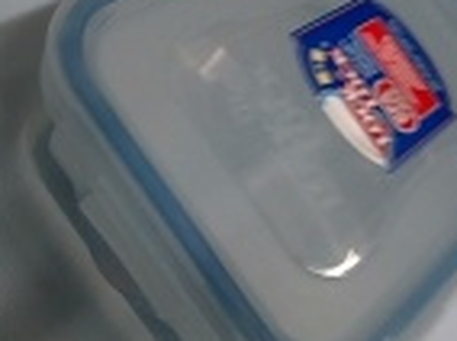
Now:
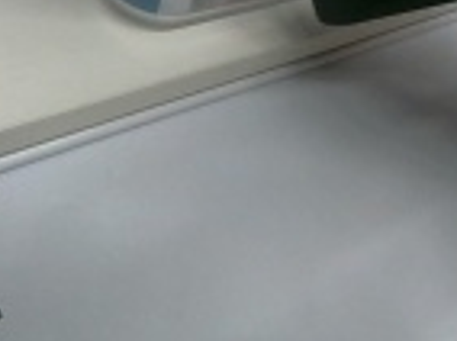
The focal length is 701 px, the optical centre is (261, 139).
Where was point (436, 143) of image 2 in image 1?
hidden
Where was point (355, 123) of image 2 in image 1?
hidden
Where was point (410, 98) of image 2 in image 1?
out of view
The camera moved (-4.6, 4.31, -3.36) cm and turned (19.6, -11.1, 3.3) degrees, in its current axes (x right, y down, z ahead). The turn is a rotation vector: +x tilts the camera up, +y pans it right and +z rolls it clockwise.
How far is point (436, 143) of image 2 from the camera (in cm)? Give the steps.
Match in image 1: hidden, so can't triangulate
Depth by eye ≈ 22.4 cm
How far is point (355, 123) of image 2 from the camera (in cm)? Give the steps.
Match in image 1: hidden, so can't triangulate
Depth by eye ≈ 21.8 cm
